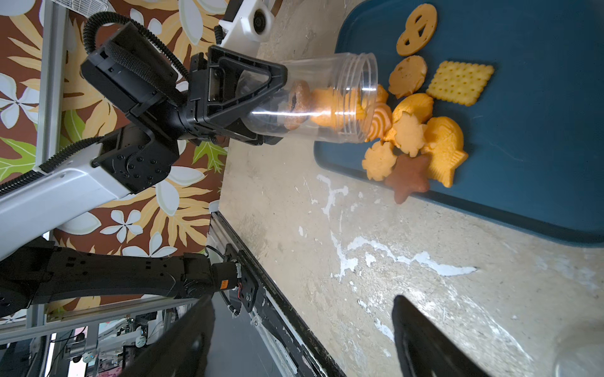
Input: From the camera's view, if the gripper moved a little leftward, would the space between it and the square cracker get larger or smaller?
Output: larger
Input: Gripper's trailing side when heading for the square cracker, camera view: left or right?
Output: left
